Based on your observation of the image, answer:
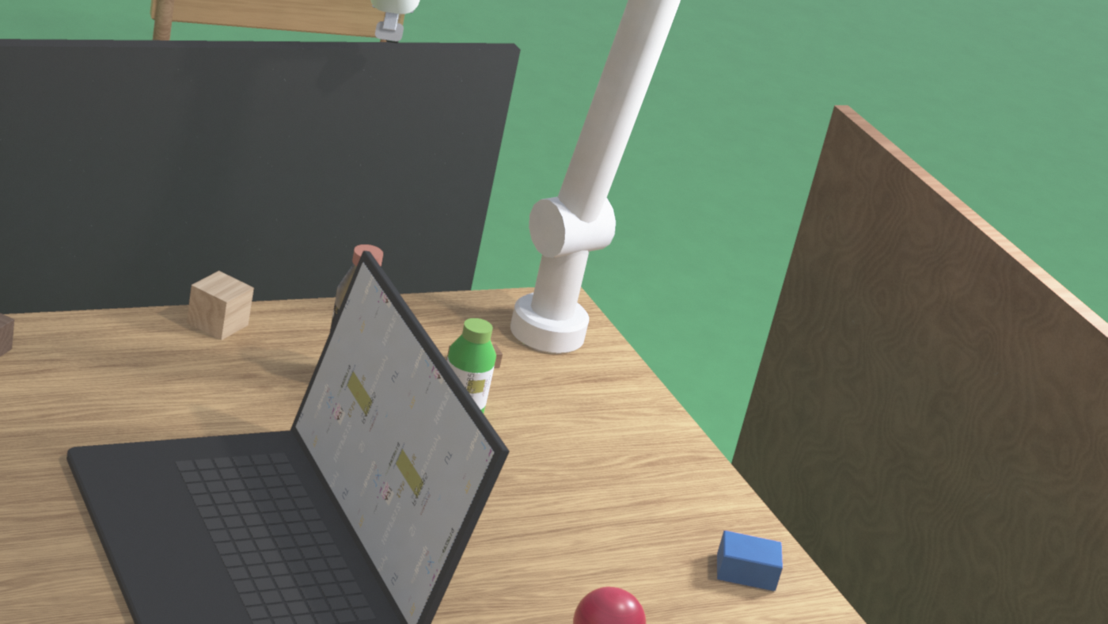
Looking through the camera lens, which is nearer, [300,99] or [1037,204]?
[300,99]

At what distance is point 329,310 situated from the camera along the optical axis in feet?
7.75

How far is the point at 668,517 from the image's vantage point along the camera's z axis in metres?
2.14

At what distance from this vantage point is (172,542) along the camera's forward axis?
75.49 inches

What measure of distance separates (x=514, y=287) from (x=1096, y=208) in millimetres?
1613

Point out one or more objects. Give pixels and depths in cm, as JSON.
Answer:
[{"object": "block", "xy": [749, 561], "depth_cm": 204.6}]

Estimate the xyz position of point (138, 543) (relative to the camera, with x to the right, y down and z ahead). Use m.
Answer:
(-0.377, 0.210, 1.907)

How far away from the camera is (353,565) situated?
1942 mm

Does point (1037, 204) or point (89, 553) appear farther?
point (1037, 204)

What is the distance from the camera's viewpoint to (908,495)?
97.78 inches

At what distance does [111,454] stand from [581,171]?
0.60 meters

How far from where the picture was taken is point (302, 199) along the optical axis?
2.65 meters

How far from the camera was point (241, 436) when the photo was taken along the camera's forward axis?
2089 mm

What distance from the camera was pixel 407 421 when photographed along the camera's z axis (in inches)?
75.66

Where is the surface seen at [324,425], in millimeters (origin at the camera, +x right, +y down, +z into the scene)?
(-224, 111, 2056)

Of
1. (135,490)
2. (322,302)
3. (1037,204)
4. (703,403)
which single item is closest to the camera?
(135,490)

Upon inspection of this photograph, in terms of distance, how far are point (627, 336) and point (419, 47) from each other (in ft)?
4.46

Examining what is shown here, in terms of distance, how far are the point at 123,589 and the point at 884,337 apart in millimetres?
1038
